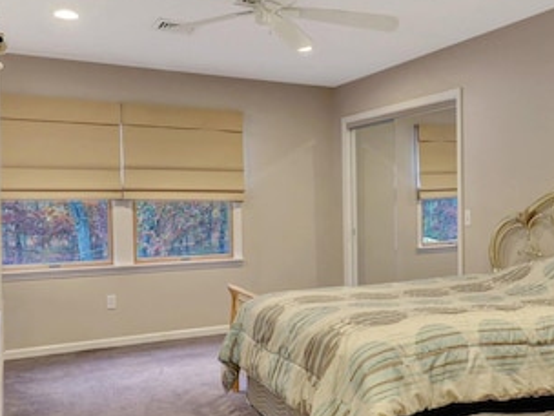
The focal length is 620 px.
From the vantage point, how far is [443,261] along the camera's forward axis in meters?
5.20

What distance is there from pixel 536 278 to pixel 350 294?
1.04m

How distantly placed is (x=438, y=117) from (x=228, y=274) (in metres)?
2.43

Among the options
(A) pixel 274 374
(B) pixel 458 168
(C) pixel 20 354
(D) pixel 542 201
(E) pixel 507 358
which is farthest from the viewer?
(C) pixel 20 354

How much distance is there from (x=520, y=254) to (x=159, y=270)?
322cm

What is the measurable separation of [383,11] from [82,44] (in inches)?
94.1

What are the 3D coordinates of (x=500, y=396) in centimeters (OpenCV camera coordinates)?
(88, 75, 235)

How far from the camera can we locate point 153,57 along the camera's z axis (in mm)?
5321

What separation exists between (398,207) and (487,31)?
2005mm

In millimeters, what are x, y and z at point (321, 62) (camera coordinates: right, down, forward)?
(400, -1251, 5327)

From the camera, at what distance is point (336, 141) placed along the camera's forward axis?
6.46 m

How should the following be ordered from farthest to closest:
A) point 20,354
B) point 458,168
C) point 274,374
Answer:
1. point 20,354
2. point 458,168
3. point 274,374

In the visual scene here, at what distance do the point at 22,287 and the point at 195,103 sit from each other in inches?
81.9

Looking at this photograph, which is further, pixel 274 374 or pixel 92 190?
pixel 92 190

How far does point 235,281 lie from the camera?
6.04 metres

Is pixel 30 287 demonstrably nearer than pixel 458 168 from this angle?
No

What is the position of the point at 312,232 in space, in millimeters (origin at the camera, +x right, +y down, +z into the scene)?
(389, 249, 6394)

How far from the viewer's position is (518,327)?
2.44 metres

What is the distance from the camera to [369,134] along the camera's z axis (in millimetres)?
6080

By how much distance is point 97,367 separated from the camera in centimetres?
497

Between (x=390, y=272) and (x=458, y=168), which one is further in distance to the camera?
(x=390, y=272)

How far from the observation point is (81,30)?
4.55 meters

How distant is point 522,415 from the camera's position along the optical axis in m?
2.44
